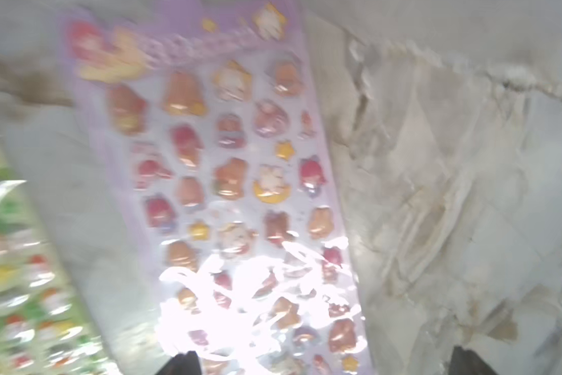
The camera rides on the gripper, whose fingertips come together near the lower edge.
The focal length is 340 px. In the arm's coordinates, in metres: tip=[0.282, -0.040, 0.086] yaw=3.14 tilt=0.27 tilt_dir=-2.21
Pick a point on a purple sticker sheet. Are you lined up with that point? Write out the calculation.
Purple sticker sheet: at (224, 167)
Going straight down, the gripper lands at: (303, 243)
Gap right in the image ≈ -0.035 m
Gap up in the image ≈ 0.037 m
Image right, in the arm's axes = (cos(yaw), sin(yaw)) = (cos(3.14), sin(3.14)) = (-1.000, 0.002)
Image up, in the arm's axes = (-sin(yaw), cos(yaw)) = (-0.002, -1.000)
Move = gap right × image right + gap up × image up = -0.035 × (-1.000, 0.002) + 0.037 × (-0.002, -1.000) = (0.035, -0.037) m
Target = tip + move = (0.282, -0.040) + (0.035, -0.037) = (0.317, -0.077) m
Distance to move = √(0.035² + (-0.037)²) = 0.051 m
Lined up (within 0.02 m)? 0.051 ≥ 0.02, so no
